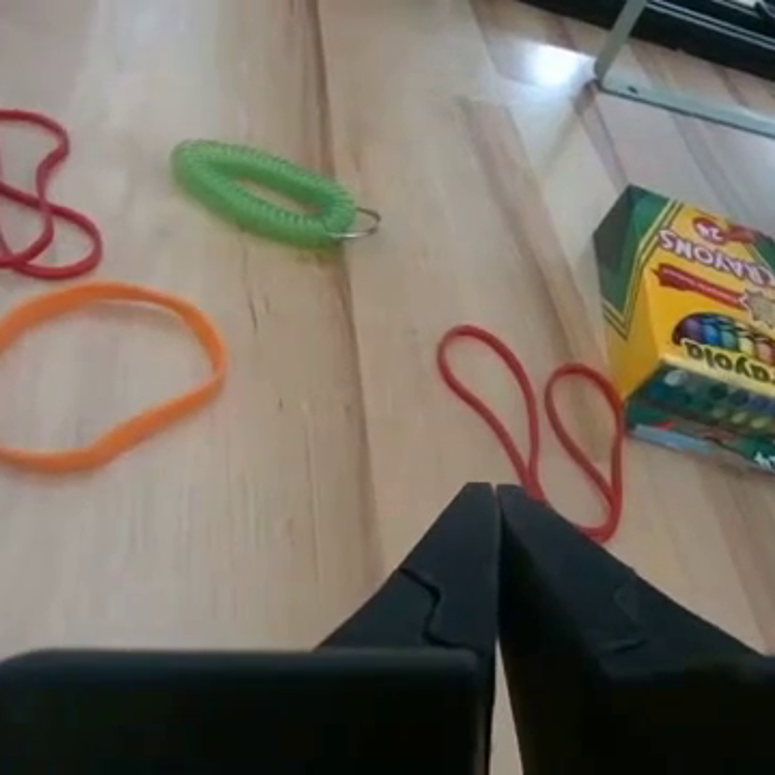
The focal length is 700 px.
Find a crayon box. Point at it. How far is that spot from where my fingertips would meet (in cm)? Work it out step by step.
Where the fingertips would meet: pixel (505, 511), depth: about 10.9 cm
Crayon box: pixel (713, 330), depth: about 24.1 cm
Ahead = object depth - fingertip depth = 24.1 - 10.9 = 13.2 cm
Right of the fingertips: about 8.5 cm
Down from the fingertips: about -4.0 cm
Straight-line distance = sqrt(ahead^2 + right^2 + down^2) = sqrt(13.2^2 + 8.5^2 + (-4.0)^2) = 16.2 cm
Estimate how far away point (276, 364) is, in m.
0.203
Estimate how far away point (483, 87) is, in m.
0.350
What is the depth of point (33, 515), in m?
0.155
